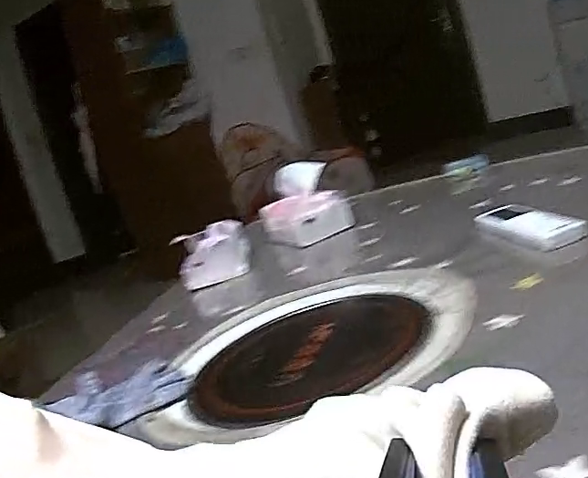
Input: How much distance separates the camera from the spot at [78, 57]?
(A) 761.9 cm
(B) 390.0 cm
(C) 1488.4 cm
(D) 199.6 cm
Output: B
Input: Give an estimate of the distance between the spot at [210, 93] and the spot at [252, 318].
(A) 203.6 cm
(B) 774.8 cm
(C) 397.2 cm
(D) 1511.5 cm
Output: C
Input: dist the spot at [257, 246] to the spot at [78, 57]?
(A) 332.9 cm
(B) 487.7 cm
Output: A
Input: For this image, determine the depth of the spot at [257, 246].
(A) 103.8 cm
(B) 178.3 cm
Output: A
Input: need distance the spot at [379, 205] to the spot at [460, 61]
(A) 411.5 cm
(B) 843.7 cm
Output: A
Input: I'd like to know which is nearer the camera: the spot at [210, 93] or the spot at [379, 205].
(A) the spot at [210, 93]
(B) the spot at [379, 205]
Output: B
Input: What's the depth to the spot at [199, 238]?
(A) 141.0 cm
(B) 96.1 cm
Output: B
